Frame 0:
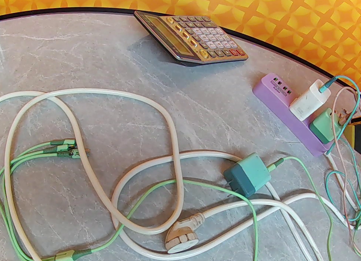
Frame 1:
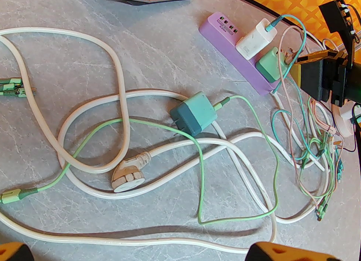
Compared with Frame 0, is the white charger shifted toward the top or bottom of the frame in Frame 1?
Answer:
top
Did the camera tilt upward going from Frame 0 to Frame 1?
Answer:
no
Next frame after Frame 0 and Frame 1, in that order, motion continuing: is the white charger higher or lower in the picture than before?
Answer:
higher
